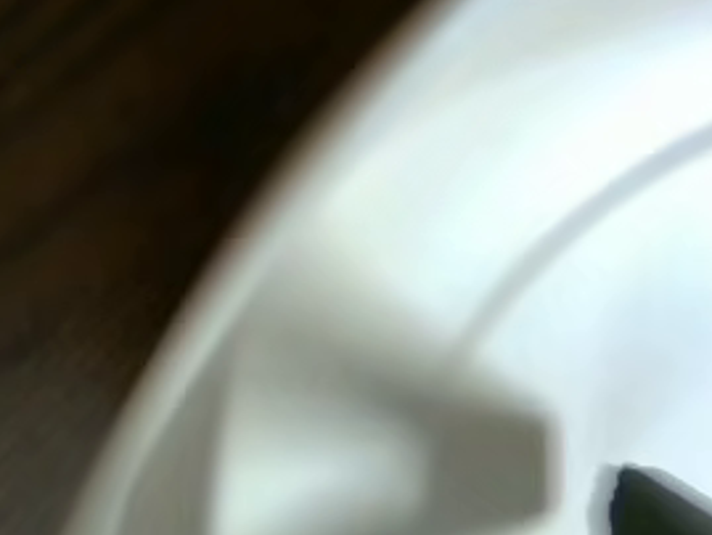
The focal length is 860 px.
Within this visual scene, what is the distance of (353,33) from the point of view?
8.9 centimetres

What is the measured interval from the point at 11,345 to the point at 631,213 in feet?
0.234

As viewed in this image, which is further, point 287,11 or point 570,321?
point 570,321

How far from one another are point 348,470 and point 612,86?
0.175 feet

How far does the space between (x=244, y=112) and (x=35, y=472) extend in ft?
0.160

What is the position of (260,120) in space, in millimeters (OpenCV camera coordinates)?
(-10, -15, 90)

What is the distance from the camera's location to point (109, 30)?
0.270 feet

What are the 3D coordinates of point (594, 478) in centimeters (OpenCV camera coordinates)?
(2.8, 2.6, 11.7)

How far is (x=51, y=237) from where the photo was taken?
8.8 cm

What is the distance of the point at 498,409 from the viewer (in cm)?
11.0

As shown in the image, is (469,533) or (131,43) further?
(469,533)

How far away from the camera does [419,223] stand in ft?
0.324

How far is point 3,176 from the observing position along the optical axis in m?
0.085

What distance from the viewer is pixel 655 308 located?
110 mm

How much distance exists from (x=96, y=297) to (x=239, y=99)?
27 mm

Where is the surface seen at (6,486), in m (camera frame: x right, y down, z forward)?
(-0.041, 0.026, 0.097)

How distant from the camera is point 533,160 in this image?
0.099 m

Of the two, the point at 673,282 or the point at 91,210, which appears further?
the point at 673,282

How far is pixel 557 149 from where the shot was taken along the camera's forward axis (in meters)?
0.100

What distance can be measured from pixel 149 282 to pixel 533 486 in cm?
5.5
